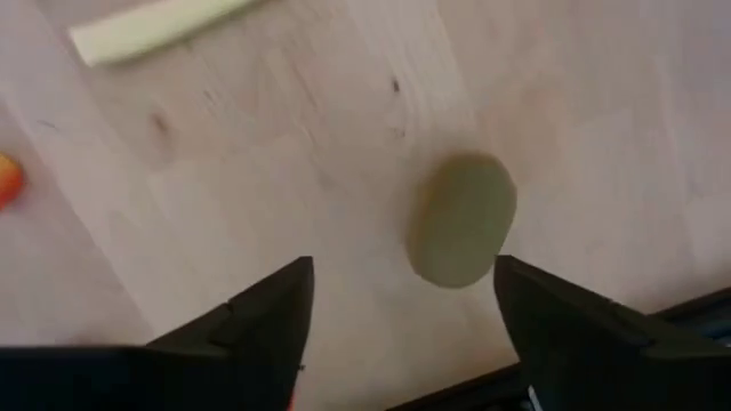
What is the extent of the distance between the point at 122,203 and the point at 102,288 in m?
0.055

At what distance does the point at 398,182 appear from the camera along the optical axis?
202 mm

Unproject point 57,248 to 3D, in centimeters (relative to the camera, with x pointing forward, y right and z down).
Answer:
(20.9, -17.8, 2.3)

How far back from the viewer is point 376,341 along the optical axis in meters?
0.226

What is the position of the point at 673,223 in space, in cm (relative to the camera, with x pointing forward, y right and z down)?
(20.9, 17.5, 0.9)

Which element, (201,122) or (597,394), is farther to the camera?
(201,122)

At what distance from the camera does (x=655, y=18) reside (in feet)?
0.602

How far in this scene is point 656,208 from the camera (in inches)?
8.14

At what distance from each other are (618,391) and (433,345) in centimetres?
17.5

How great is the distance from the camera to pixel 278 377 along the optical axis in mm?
77

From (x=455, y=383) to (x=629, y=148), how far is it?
0.171m

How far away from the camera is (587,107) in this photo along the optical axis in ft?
0.635

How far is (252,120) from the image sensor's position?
194mm

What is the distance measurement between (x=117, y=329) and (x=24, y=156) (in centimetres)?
10.9

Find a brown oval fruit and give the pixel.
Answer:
[459,219]

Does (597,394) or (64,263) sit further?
(64,263)

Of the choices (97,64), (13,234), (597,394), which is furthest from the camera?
(13,234)

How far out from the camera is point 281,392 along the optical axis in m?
0.080
